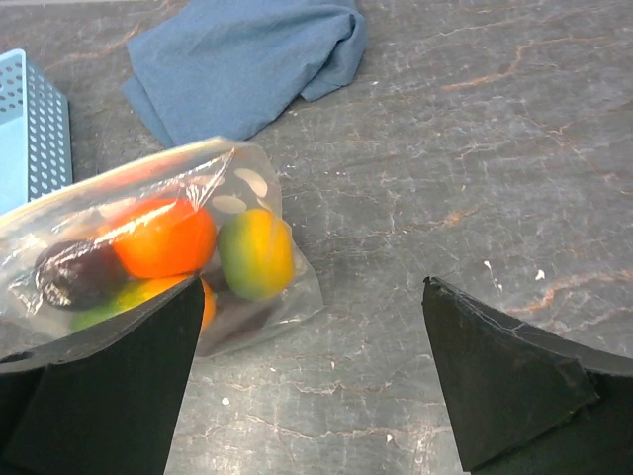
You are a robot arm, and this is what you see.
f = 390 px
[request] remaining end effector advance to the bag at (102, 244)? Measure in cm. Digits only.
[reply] 7.7
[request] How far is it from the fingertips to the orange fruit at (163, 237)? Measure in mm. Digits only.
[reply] 154
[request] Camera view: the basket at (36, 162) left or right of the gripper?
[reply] left
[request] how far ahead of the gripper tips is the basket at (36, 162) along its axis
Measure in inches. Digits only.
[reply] 10.5
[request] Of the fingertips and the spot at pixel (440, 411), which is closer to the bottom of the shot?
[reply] The spot at pixel (440, 411).
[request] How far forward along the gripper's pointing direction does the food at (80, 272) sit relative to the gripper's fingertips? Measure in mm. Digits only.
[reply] 64
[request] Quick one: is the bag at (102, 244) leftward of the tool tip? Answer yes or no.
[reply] Yes.
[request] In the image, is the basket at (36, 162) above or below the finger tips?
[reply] Above.
